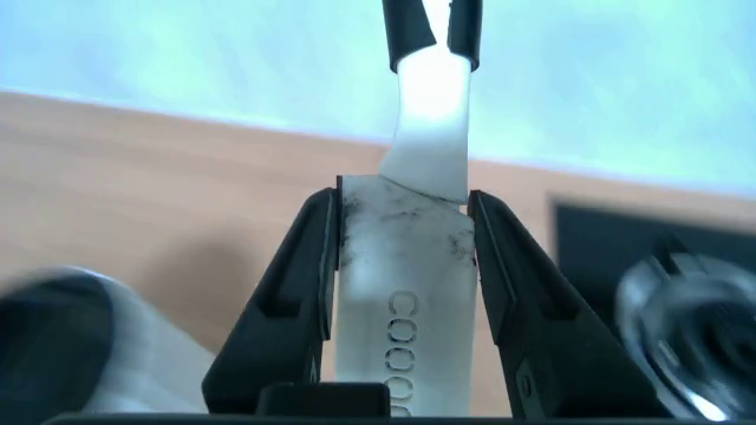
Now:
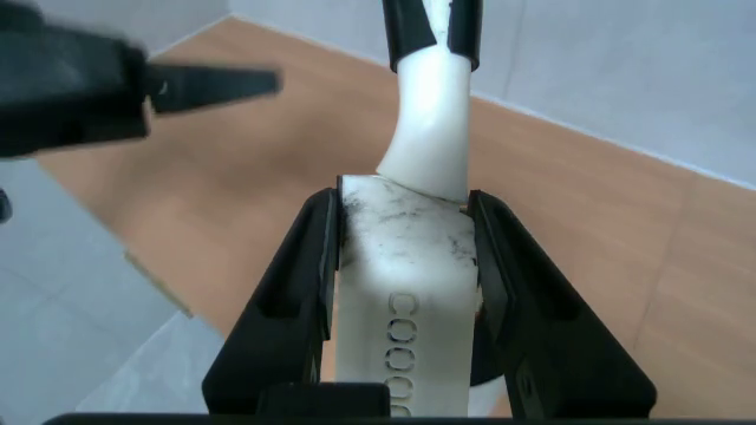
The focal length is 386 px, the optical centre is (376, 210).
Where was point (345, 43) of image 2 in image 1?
[88, 98]
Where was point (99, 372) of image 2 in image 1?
out of view
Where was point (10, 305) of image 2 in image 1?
out of view
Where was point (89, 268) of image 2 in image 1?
out of view
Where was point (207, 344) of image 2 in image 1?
out of view
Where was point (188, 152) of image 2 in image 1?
out of view
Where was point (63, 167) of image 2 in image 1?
out of view
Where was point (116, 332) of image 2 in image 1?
out of view
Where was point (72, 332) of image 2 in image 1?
out of view
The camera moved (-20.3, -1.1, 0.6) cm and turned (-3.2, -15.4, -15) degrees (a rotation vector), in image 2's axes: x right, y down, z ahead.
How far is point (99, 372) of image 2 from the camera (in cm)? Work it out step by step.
Match in image 1: out of view, so can't triangulate
Depth by eye ≈ 116.9 cm
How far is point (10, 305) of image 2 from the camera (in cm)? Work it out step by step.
Match in image 1: out of view, so can't triangulate
Depth by eye ≈ 90.0 cm
